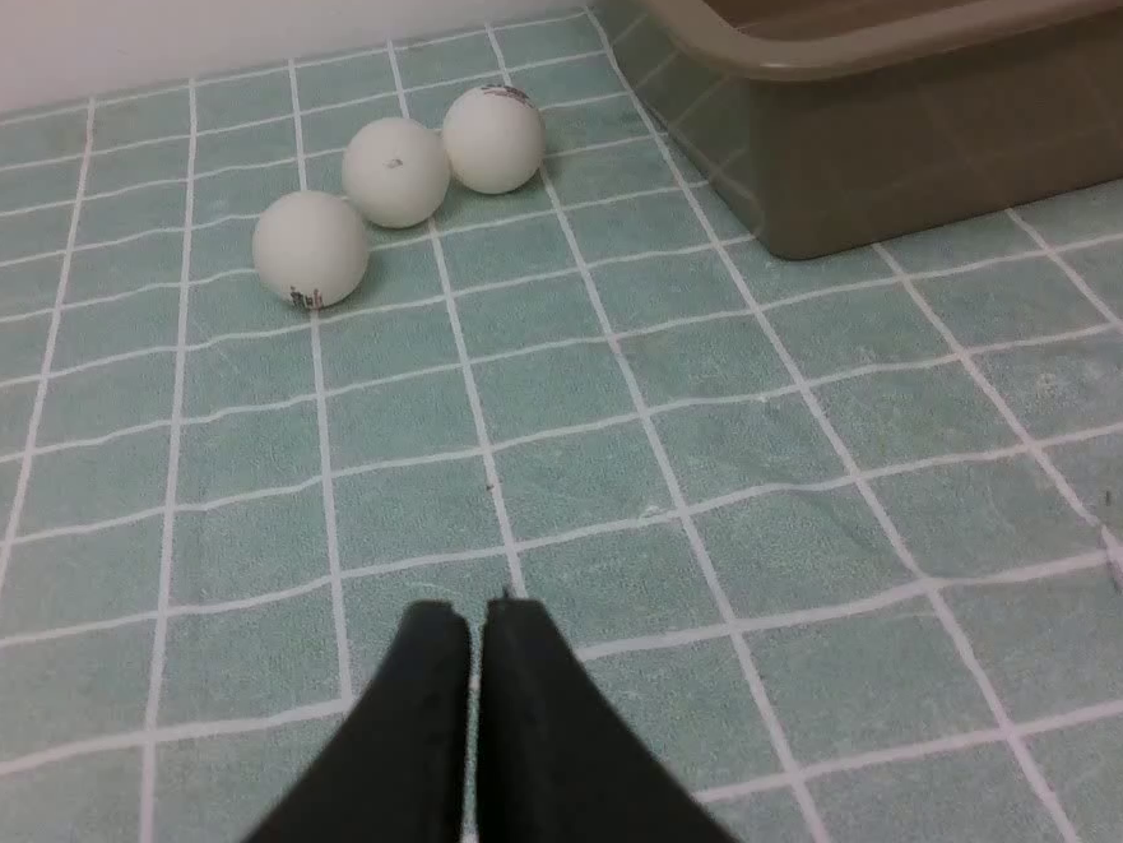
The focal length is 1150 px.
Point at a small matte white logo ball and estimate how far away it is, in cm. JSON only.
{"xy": [310, 248], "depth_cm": 38.3}
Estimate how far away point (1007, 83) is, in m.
0.342
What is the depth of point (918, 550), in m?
0.288
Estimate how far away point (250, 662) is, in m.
0.290
